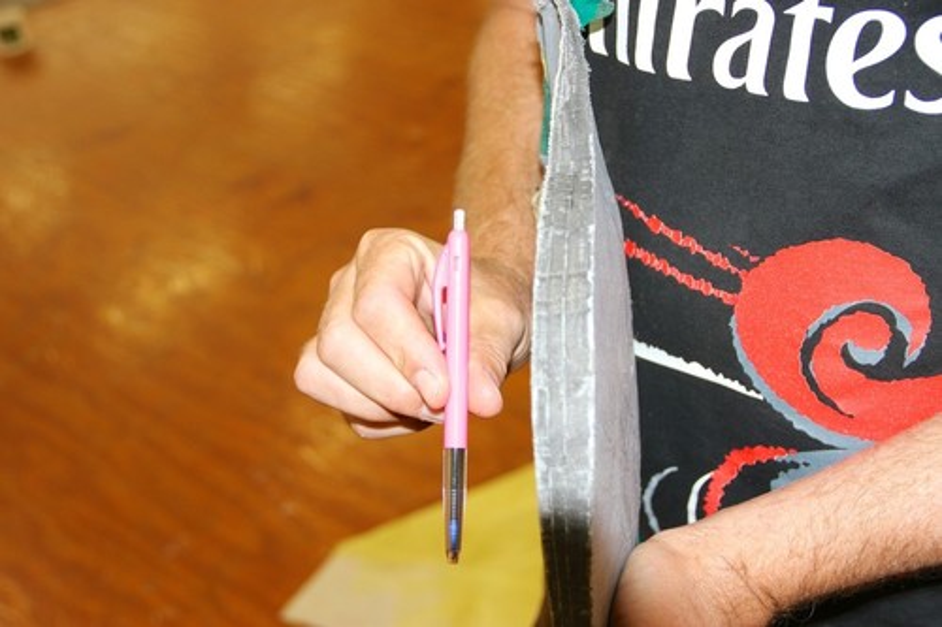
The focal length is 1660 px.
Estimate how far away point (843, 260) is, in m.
0.668
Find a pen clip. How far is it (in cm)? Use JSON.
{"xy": [441, 296], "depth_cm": 69.0}
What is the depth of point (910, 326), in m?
0.666
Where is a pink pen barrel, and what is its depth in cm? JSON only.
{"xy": [456, 332], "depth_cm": 66.5}
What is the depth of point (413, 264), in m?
0.712
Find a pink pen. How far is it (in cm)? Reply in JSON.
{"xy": [454, 356], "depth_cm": 66.4}
